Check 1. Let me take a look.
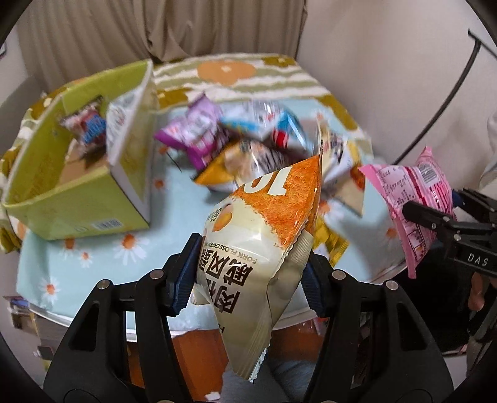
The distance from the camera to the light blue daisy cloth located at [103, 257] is 19.8 cm.
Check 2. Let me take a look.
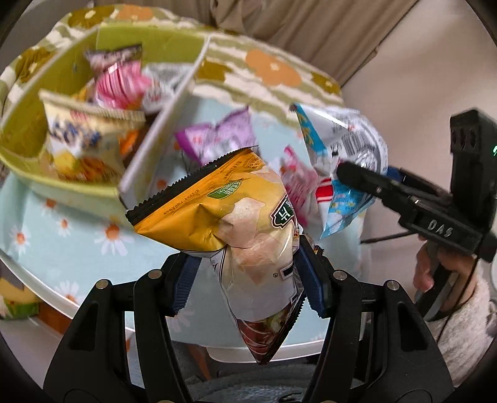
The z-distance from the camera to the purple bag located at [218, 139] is 23.5 cm.
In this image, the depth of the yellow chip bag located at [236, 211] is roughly 8.3 cm.
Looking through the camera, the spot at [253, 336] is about 8.8 cm away.
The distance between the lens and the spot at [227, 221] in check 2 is 8.3 cm.
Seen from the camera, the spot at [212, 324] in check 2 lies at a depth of 20.1 cm.
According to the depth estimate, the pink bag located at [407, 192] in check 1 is 12.9 cm from the camera.
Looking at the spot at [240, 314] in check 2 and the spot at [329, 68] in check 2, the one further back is the spot at [329, 68] in check 2.
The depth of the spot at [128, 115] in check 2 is 13.1 cm.
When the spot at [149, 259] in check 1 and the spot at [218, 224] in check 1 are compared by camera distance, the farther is the spot at [149, 259] in check 1.
